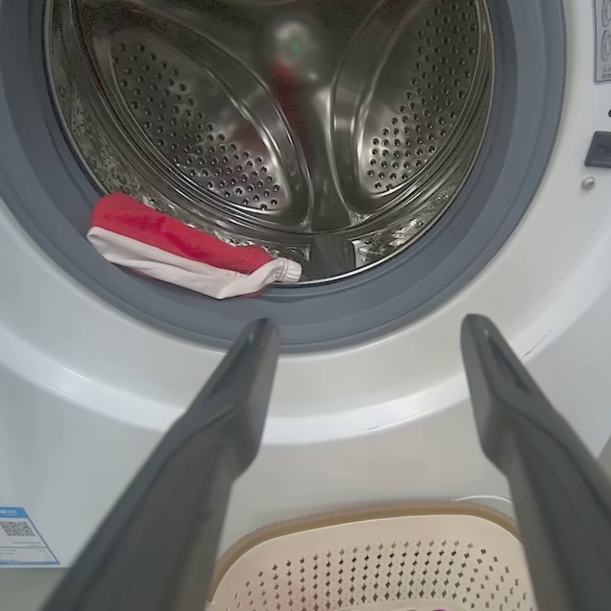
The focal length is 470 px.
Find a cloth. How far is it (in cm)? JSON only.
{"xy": [143, 239], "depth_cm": 33.1}
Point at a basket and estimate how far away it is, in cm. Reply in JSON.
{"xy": [426, 556], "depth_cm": 44.4}
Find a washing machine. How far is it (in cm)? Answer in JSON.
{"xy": [536, 109], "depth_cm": 27.4}
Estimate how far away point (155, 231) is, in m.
0.346
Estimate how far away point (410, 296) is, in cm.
33.9
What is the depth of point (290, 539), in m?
0.405
